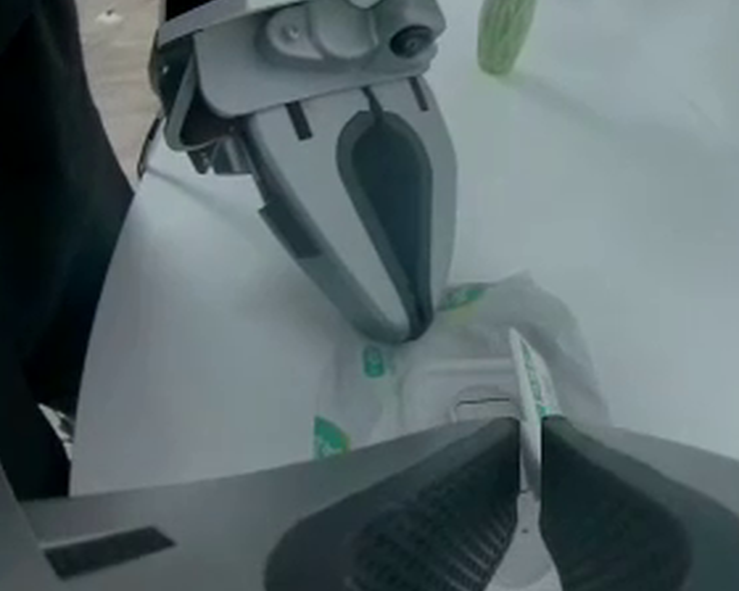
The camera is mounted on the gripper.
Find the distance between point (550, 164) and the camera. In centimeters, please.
Estimated at 32.5 centimeters.
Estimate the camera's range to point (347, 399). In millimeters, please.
175 millimeters or so.
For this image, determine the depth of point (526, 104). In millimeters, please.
381 millimeters, roughly.
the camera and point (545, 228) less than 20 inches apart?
yes
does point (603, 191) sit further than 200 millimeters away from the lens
yes
